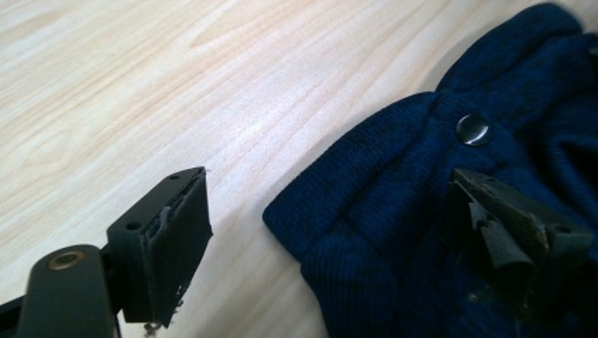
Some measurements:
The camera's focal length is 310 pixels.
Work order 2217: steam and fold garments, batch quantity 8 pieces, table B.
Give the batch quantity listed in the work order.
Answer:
8 pieces
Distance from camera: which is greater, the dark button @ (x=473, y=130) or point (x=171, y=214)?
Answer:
the dark button @ (x=473, y=130)
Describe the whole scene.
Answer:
A dark navy piece of fabric with ribbed texture and a shiny round button lies bunched up on a pale wood-grain surface. Two black gripper jaws reach in from the lower left and the right, with the right one over the fabric.
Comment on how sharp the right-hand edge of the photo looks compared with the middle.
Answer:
The right-hand edge looks softer and blurrier than the middle of the photo.
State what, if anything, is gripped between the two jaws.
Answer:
Nothing; the jaws are open
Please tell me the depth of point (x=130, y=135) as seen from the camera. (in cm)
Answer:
13.2 centimetres
